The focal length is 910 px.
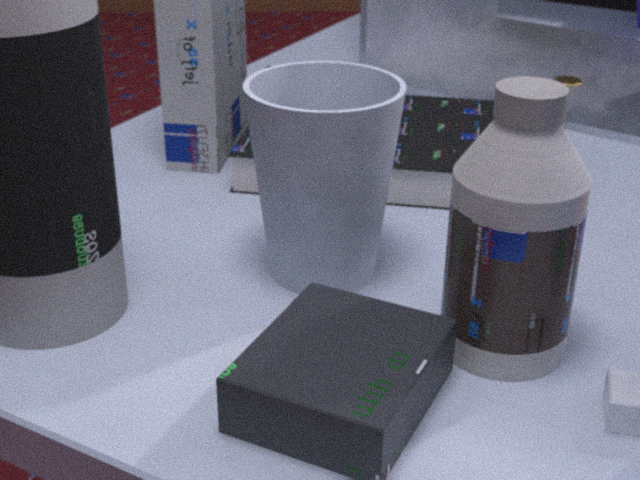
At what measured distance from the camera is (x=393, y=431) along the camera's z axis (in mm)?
350

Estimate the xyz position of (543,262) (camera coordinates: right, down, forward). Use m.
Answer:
(0.094, 0.010, 0.384)

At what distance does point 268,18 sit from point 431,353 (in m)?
3.434

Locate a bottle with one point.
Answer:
(516,236)

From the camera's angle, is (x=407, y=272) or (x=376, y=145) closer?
(x=376, y=145)

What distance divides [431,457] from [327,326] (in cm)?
7.2

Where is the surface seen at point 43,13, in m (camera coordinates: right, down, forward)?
(-0.111, -0.091, 0.365)

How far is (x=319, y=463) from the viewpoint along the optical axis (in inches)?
14.15

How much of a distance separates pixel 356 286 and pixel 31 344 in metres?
0.165

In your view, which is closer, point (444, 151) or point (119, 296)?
point (119, 296)

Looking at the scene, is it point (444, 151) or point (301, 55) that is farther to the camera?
point (301, 55)

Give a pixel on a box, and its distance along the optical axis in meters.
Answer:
[338,381], 0.363 meters

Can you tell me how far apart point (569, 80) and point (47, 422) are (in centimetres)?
55.6

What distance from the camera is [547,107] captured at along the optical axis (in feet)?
1.204

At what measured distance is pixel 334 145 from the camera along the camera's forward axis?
42.5 centimetres

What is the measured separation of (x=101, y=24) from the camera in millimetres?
3568

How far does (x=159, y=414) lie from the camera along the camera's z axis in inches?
15.34

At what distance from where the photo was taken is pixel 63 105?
386 millimetres

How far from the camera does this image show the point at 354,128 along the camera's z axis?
423mm
